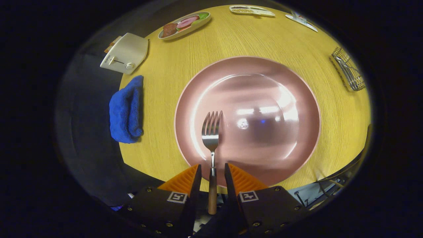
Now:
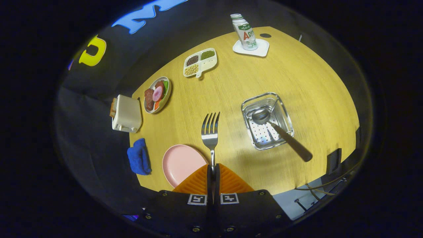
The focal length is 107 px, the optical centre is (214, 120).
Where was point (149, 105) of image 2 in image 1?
[167, 33]
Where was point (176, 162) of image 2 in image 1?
[216, 101]
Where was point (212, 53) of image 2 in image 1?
out of view
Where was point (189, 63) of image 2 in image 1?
[236, 7]
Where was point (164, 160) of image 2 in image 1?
[185, 96]
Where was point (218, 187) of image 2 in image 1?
on the gripper
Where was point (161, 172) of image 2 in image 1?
[163, 133]
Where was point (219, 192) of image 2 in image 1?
on the gripper
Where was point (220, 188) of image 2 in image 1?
on the gripper
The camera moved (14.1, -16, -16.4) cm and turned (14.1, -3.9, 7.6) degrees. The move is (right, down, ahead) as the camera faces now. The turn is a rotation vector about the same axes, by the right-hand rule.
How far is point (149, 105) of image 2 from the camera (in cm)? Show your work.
Same point in image 1: (167, 33)
Lens distortion: too large to triangulate
Estimated depth: about 43.1 cm
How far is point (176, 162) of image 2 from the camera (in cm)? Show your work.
Same point in image 1: (216, 101)
Lens distortion: too large to triangulate
Estimated depth: about 31.9 cm
